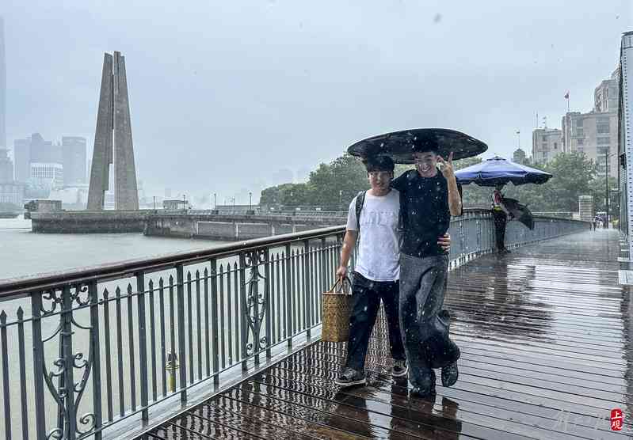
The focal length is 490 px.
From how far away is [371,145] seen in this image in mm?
3428

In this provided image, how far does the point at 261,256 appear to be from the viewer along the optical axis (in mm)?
4203

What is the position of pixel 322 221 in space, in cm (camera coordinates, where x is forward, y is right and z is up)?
(6097, 79, -25)

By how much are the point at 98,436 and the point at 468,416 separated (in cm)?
222

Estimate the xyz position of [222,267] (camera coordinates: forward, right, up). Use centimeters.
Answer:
(374, -72, -36)

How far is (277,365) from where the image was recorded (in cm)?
415

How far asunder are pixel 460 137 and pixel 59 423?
2890 millimetres

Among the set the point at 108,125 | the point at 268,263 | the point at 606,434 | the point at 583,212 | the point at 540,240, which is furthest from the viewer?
the point at 108,125

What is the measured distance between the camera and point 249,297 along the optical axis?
4.11 metres

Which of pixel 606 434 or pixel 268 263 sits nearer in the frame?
pixel 606 434

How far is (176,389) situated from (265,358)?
104 cm

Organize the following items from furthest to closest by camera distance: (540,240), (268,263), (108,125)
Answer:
(108,125), (540,240), (268,263)

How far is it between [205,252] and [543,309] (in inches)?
175

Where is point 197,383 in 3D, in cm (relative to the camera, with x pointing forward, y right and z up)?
(355, -86, -118)

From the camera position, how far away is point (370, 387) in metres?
3.56

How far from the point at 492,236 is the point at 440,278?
9.91 meters

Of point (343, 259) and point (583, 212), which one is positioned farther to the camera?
point (583, 212)

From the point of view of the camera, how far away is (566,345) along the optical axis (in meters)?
4.50

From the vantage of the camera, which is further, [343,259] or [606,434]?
[343,259]

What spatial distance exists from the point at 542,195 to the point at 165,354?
247 feet

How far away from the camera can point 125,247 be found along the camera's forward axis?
62.1 meters

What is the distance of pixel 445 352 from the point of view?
3.26 metres

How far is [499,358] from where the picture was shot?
13.7 feet
